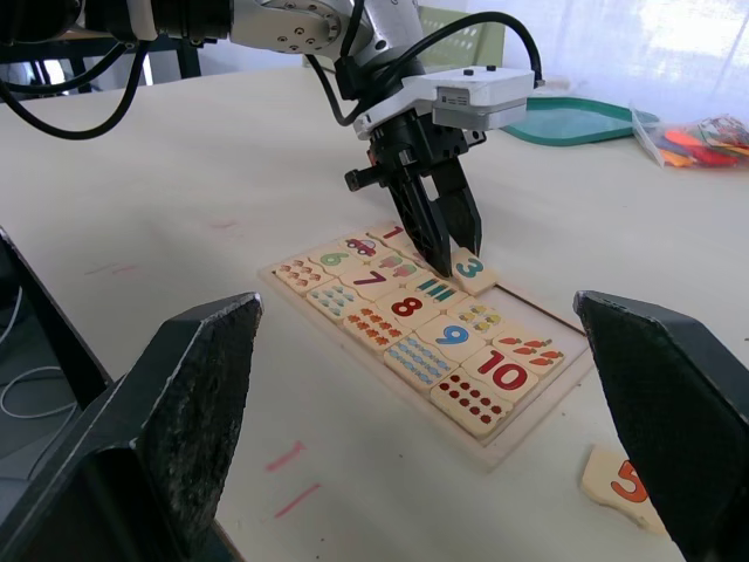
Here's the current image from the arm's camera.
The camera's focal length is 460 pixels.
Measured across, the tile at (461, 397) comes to 3.5 centimetres.
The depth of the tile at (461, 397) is 23.7 centimetres.
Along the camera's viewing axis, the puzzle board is 26.7 centimetres out.
